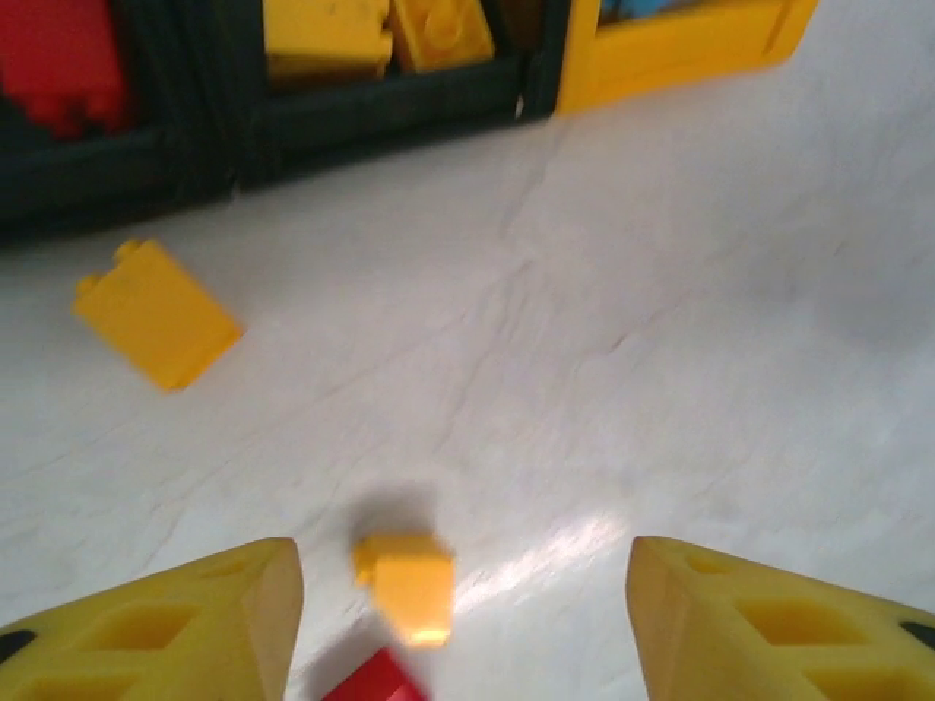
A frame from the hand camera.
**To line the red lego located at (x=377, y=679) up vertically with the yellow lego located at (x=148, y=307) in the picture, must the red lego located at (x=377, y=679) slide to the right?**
no

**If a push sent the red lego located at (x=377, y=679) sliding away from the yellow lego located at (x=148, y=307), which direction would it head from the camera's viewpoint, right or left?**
right

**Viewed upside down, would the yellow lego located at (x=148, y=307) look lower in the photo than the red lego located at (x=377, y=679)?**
yes

